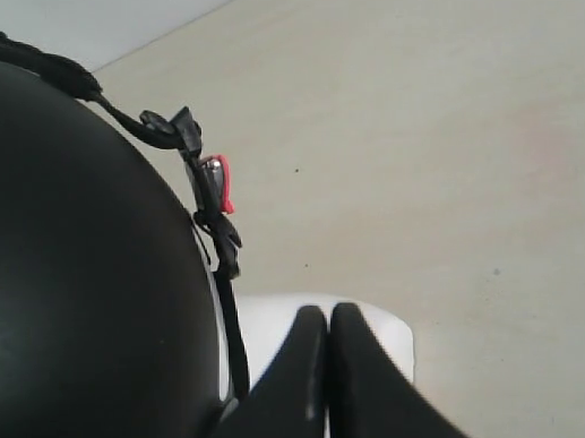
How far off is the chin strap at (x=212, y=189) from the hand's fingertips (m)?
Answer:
Approximately 0.125 metres.
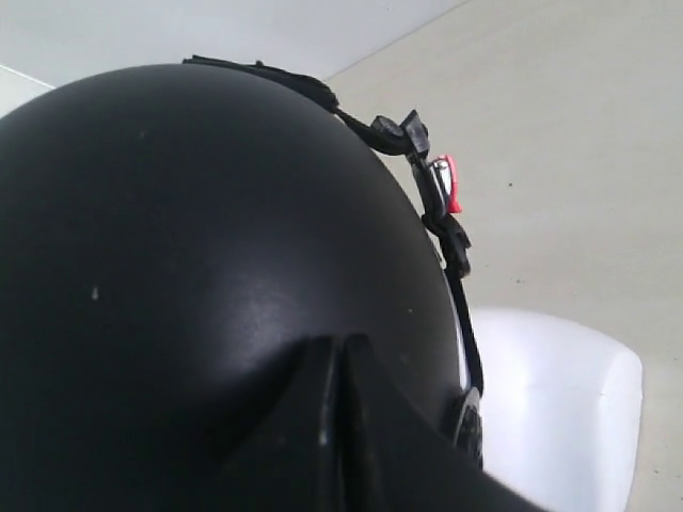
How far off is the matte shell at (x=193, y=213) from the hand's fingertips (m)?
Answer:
Approximately 0.048 metres.
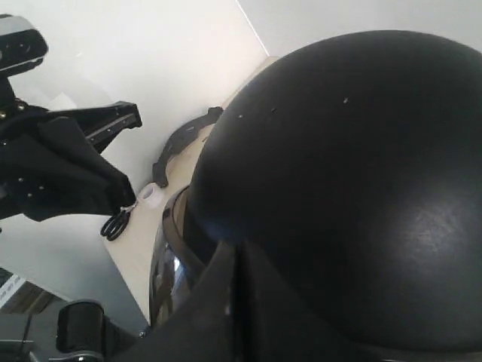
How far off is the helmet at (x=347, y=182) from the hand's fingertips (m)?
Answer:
Approximately 0.064 metres.
